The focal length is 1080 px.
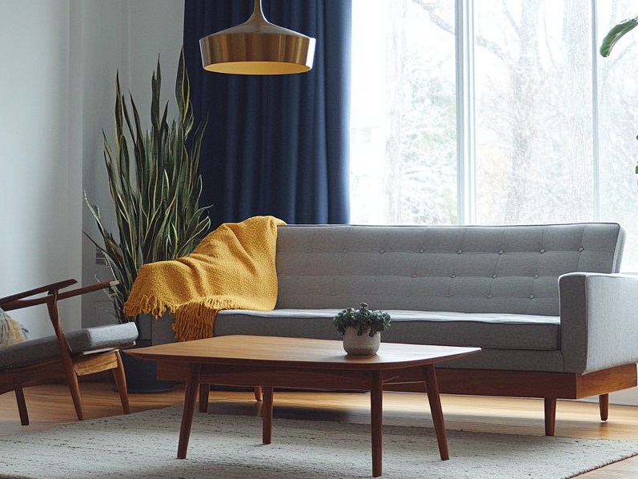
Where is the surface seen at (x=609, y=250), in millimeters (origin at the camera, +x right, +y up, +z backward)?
(1248, -45, -4724)

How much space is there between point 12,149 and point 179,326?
1.84 metres

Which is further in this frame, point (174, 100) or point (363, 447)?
point (174, 100)

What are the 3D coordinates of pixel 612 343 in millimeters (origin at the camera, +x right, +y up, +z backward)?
(1163, -410, -4366)

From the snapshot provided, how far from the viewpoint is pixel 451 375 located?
14.1 feet

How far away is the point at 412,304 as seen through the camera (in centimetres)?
503

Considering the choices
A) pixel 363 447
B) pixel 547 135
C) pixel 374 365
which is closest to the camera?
pixel 374 365

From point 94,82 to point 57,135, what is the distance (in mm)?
414

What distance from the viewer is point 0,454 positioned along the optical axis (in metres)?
3.63

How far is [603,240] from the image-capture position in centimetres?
475

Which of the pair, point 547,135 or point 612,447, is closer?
point 612,447

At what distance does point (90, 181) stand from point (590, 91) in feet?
9.63

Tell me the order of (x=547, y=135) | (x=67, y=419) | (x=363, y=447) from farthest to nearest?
(x=547, y=135), (x=67, y=419), (x=363, y=447)

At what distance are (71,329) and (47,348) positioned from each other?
2351mm

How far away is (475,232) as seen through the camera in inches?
201

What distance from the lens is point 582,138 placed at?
5.57 meters

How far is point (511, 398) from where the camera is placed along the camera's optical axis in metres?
5.32

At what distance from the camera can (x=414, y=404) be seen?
525cm

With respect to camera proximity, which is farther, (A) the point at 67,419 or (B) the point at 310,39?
(A) the point at 67,419

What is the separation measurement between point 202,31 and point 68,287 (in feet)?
5.55

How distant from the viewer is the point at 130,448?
12.3ft

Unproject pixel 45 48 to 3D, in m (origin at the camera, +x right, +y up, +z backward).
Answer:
(-1.60, 1.12, -6.25)

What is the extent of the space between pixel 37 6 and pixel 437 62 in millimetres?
2329
